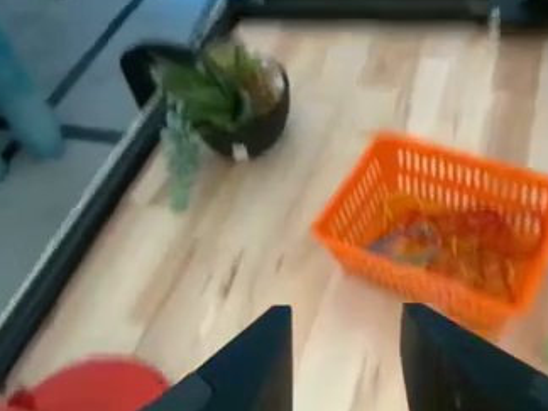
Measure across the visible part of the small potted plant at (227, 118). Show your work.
Actual span ≈ 11.3 cm
Opposite edges: (167, 127), (289, 109)
Apparent span = √((289 − 167)² + (127 − 109)²) = 123 px
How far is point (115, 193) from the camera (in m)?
0.528
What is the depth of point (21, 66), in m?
1.789
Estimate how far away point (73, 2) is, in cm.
272.1
